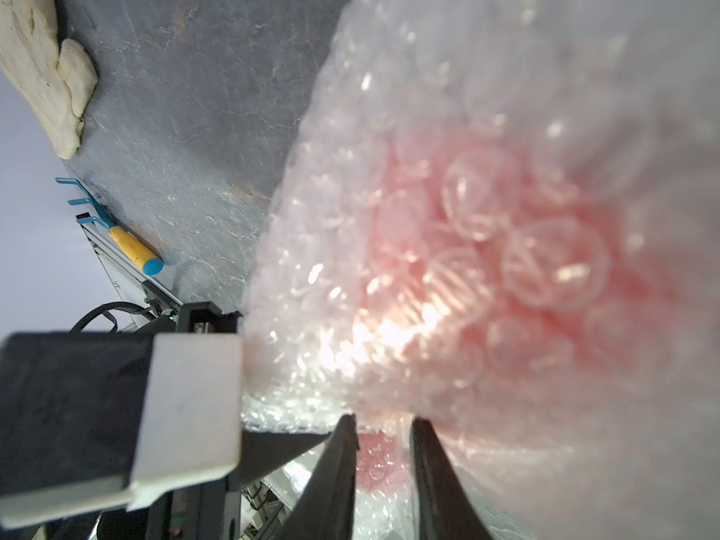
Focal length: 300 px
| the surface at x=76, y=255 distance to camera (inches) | 25.1 |
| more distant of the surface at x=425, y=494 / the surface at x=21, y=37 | surface at x=21, y=37 |
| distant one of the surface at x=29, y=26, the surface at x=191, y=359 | surface at x=29, y=26 |
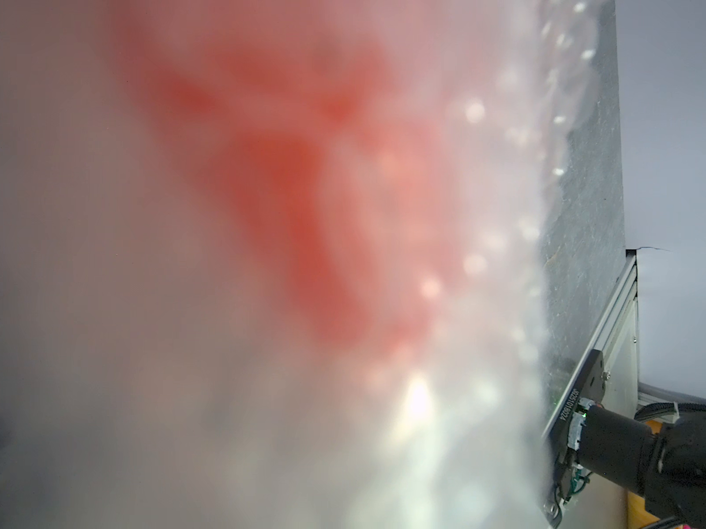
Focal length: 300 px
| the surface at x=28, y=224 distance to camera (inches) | 3.1 |
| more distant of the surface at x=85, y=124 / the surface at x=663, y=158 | surface at x=663, y=158 |
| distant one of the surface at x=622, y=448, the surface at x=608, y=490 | surface at x=608, y=490 |
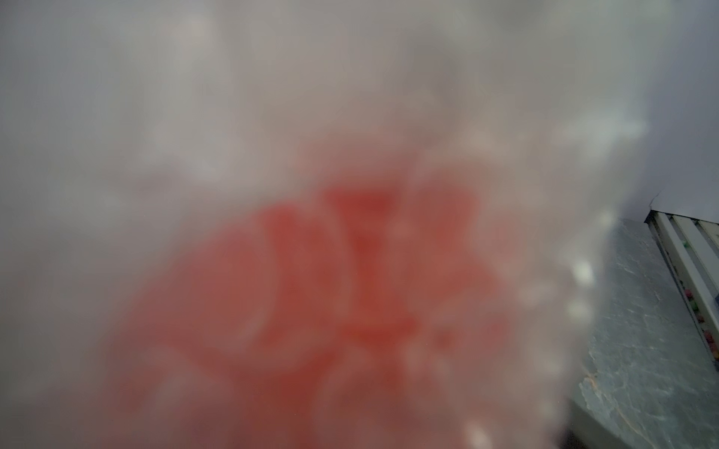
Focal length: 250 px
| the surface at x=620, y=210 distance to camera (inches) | 17.0 |
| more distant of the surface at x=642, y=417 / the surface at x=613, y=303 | surface at x=613, y=303 |
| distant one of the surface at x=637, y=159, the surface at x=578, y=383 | surface at x=637, y=159 |
